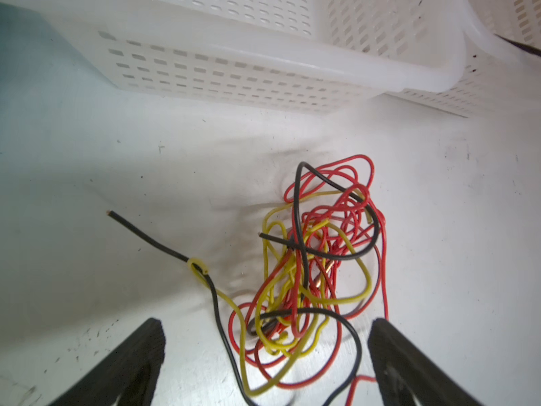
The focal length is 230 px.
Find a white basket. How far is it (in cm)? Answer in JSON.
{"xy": [300, 55], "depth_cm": 10.2}
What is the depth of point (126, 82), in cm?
15.1
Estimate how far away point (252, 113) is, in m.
0.206
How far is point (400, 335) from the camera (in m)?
0.081
